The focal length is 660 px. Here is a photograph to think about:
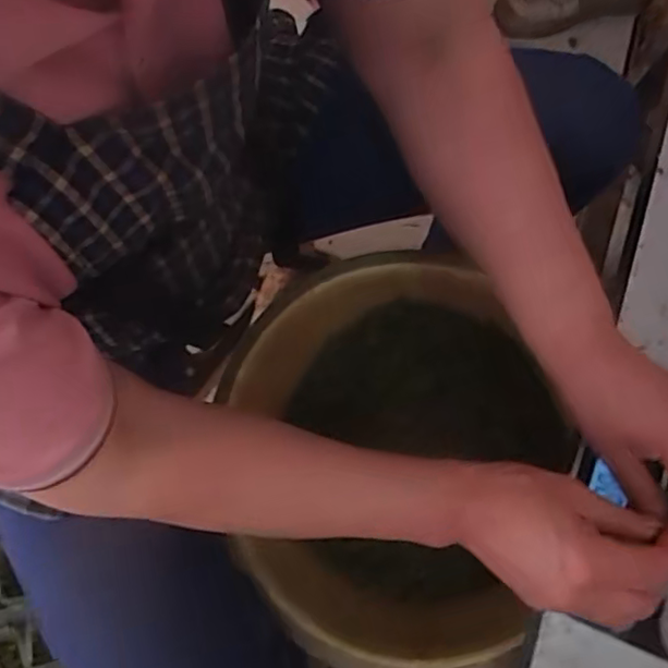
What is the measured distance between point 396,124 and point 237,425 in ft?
0.724

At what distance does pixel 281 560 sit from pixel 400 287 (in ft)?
0.936

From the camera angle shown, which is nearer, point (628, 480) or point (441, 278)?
point (628, 480)

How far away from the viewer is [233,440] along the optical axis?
0.377 meters

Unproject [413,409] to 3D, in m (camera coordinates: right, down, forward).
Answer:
(0.081, 0.076, 0.692)

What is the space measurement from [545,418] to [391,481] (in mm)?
302

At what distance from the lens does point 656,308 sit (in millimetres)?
531

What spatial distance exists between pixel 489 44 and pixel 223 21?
18.3 centimetres

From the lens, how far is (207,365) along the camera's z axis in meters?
0.565

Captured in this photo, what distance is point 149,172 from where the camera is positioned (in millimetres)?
304

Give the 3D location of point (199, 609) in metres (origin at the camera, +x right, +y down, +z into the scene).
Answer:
(-0.100, 0.203, 0.499)

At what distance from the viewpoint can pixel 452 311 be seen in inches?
26.22

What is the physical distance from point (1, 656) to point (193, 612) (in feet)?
1.040

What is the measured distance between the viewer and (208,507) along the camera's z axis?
1.182ft

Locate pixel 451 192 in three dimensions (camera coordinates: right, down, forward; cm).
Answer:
(7.5, -9.1, 41.8)

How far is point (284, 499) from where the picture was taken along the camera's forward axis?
0.378 metres

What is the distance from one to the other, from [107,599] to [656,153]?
562 mm

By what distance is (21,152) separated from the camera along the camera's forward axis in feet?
0.799

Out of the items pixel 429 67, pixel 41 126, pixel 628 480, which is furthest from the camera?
pixel 628 480

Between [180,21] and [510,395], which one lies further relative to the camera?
[510,395]

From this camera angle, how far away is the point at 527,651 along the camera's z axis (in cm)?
49.2

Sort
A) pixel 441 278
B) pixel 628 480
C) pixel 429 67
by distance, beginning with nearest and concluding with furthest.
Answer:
pixel 429 67
pixel 628 480
pixel 441 278

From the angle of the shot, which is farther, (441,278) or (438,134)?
(441,278)
